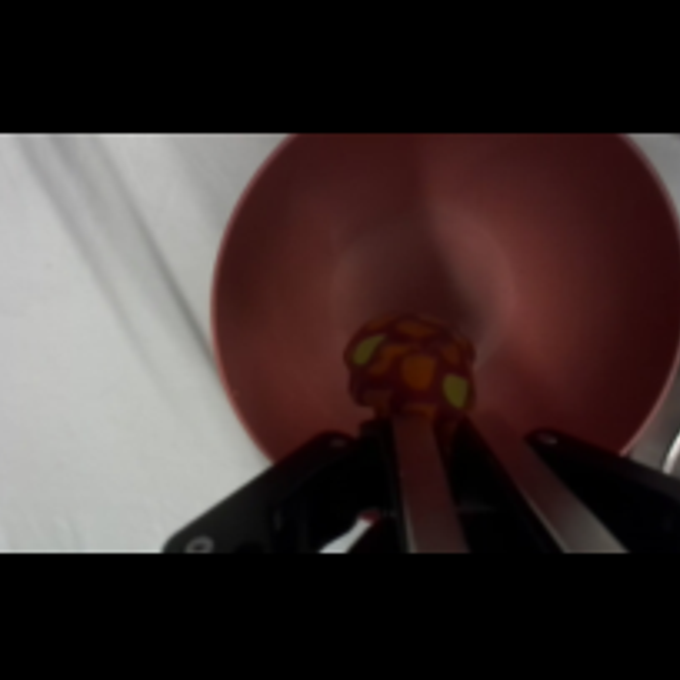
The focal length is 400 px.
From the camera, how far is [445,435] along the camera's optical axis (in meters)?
0.118

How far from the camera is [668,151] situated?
18.3 centimetres

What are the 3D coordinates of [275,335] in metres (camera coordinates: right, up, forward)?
(-0.030, 0.002, 0.187)

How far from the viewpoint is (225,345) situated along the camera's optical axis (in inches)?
6.24

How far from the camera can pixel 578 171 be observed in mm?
154

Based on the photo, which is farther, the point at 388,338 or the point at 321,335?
the point at 321,335

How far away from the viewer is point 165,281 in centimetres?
21.6

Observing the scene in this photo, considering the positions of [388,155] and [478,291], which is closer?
[388,155]

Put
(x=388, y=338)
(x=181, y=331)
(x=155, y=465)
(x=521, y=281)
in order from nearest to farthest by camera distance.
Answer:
(x=388, y=338)
(x=521, y=281)
(x=181, y=331)
(x=155, y=465)

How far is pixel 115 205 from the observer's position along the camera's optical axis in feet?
0.684

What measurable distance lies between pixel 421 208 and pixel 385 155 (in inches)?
1.40

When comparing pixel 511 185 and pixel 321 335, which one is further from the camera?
pixel 321 335

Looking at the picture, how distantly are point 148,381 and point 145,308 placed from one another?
4.3cm

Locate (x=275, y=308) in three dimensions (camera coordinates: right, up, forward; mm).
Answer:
(-30, 15, 186)

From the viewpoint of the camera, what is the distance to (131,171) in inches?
8.03

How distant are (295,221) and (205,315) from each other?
0.079 metres

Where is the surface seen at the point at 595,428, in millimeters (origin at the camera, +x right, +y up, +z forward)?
(106, -37, 168)

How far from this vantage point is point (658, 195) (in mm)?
139

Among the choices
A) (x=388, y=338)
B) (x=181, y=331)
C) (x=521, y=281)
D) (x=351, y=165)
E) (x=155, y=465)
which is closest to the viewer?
(x=388, y=338)

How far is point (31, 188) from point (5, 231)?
30 millimetres

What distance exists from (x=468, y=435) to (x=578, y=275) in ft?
0.375

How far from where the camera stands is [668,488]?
8.6 centimetres

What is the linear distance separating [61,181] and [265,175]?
136 mm
